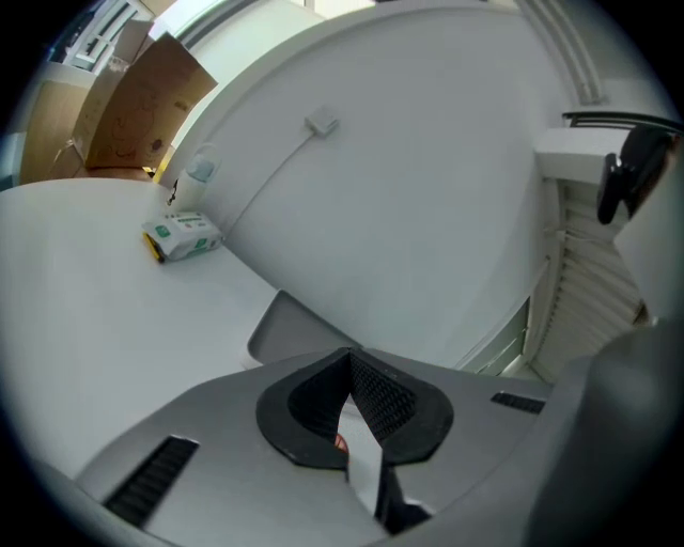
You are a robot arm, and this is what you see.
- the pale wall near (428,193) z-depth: 573 mm
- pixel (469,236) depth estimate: 686 mm
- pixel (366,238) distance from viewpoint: 611 mm
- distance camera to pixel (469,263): 756 mm
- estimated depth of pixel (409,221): 610 mm
